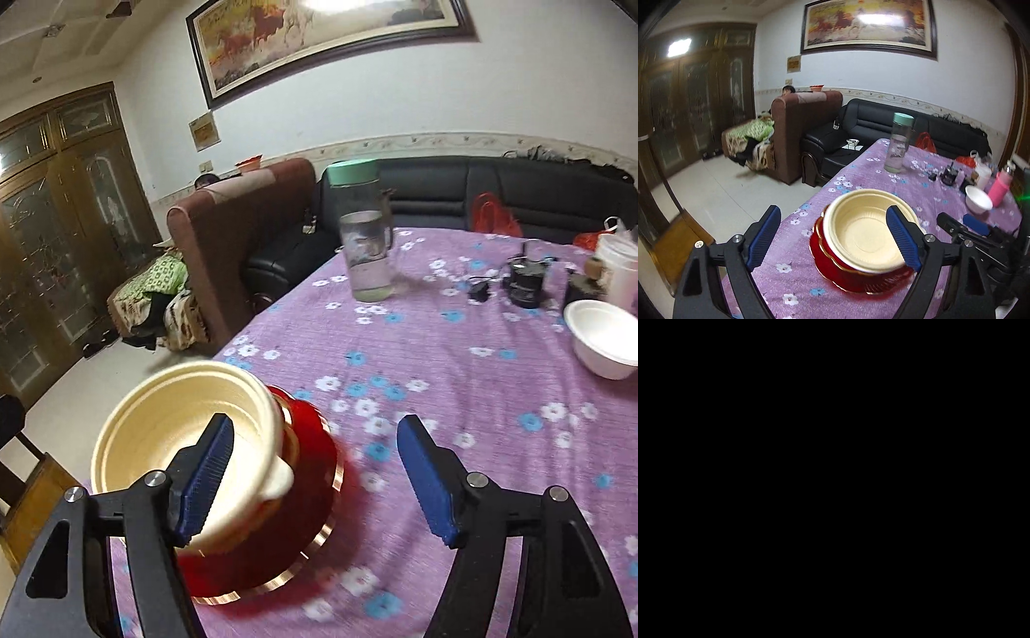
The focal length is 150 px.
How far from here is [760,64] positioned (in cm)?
228.8

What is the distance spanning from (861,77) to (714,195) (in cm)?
228.2

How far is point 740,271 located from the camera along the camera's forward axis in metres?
0.047

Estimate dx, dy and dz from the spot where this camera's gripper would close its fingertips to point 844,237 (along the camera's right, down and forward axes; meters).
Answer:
(0.018, 0.082, 0.095)

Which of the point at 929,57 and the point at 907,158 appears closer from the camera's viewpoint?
the point at 907,158

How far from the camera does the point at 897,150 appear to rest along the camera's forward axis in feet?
1.552

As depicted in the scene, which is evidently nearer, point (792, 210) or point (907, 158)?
point (907, 158)

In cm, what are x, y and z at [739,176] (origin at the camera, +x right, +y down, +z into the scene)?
(-121.0, 14.2, 165.7)

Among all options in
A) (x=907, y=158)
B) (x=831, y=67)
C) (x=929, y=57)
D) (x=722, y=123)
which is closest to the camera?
(x=907, y=158)

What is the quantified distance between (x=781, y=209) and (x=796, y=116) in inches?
33.73

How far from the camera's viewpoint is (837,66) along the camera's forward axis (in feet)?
5.576

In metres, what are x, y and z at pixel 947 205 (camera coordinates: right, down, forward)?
(0.357, 0.124, 0.361)

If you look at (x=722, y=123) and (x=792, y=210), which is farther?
(x=722, y=123)

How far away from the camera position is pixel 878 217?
26.1 cm

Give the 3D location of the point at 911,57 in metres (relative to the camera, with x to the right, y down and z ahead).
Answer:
(0.889, -1.231, 1.221)

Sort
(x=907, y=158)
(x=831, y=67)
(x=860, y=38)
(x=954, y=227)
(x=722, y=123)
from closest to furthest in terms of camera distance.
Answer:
(x=954, y=227)
(x=907, y=158)
(x=860, y=38)
(x=831, y=67)
(x=722, y=123)

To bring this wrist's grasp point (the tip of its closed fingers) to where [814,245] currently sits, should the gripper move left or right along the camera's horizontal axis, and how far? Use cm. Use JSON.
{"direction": "left", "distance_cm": 3.1}

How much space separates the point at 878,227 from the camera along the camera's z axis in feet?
0.813

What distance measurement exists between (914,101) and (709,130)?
10.728 feet

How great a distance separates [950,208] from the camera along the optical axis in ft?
1.138

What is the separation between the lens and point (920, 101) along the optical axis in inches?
55.62

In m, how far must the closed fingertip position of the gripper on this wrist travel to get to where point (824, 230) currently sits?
0.082

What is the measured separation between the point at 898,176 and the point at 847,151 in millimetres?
979

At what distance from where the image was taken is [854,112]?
163.0cm

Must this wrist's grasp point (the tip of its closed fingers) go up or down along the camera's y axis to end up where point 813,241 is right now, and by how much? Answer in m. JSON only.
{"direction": "down", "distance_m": 0.089}

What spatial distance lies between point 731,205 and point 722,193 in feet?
0.910

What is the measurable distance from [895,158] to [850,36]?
6.153ft
